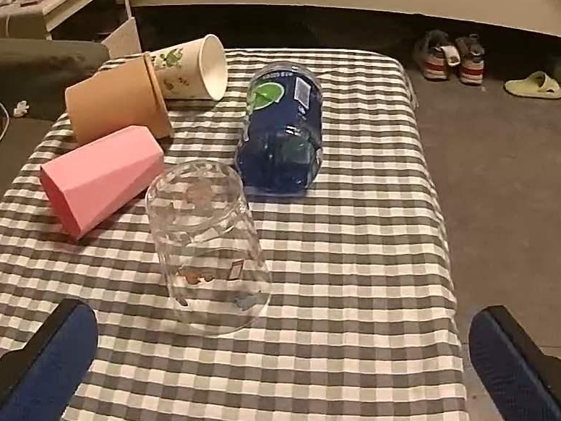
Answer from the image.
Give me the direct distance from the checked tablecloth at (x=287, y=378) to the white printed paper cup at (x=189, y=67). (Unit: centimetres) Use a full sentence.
The Euclidean distance from the checked tablecloth at (x=287, y=378) to the white printed paper cup at (x=189, y=67) measures 30.8 centimetres.
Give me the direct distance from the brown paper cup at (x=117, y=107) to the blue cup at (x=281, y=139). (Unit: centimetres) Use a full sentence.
The Euclidean distance from the brown paper cup at (x=117, y=107) to the blue cup at (x=281, y=139) measures 15.2 centimetres.
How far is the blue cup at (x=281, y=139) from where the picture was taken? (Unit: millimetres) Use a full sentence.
The camera is separated from the blue cup at (x=281, y=139) by 335 millimetres.
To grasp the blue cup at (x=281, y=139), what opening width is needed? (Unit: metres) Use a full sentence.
From the image, the width of the blue cup at (x=281, y=139) is estimated at 0.059 metres.
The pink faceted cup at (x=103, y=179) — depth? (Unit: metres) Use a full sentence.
The pink faceted cup at (x=103, y=179) is at a depth of 0.319 metres.
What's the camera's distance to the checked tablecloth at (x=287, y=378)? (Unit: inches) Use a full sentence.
Seen from the camera, the checked tablecloth at (x=287, y=378) lies at a depth of 9.8 inches.
